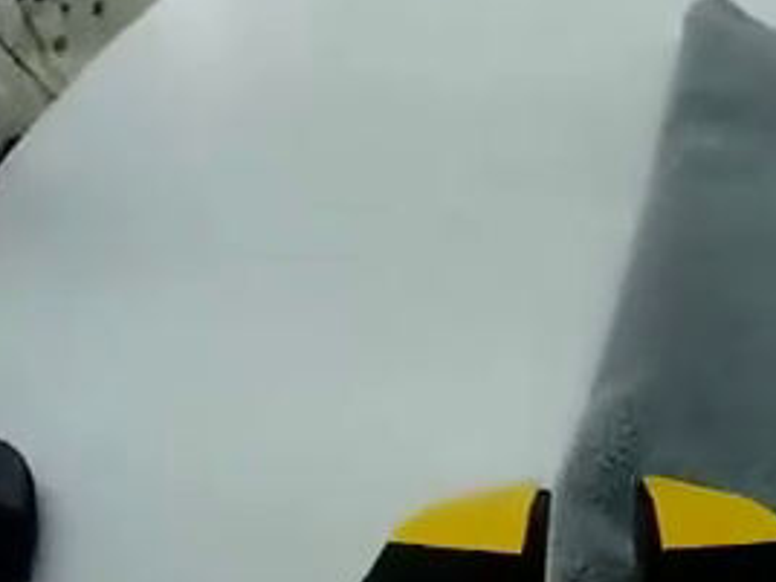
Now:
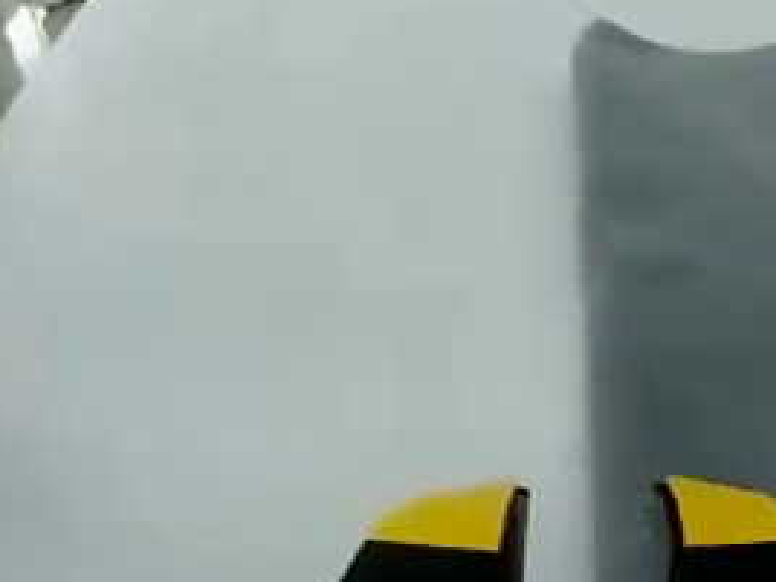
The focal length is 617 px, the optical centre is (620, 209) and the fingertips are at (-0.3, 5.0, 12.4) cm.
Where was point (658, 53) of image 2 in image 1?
[758, 27]
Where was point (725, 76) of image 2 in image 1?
out of view
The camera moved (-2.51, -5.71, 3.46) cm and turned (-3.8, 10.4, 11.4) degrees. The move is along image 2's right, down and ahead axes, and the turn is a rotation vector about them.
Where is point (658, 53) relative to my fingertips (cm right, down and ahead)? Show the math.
Same point in image 1: (758, 27)
Lens distortion: too large to triangulate
Depth by eye ≈ 34.6 cm
Right of the camera ≈ 2.2 cm
Down from the camera ≈ -9.0 cm
Offset = (right, down, depth) − fingertips = (2.2, -9.0, 34.6) − (-0.3, 5.0, 12.4) = (2.5, -14.0, 22.2) cm
Between the fingers? no
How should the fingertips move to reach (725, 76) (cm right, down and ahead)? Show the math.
Same point in image 1: out of view, so can't triangulate
Depth by eye ≈ 33.8 cm
Right of the camera ≈ 5.9 cm
Down from the camera ≈ -7.5 cm
Offset = (right, down, depth) − fingertips = (5.9, -7.5, 33.8) − (-0.3, 5.0, 12.4) = (6.2, -12.5, 21.4) cm
Between the fingers? no
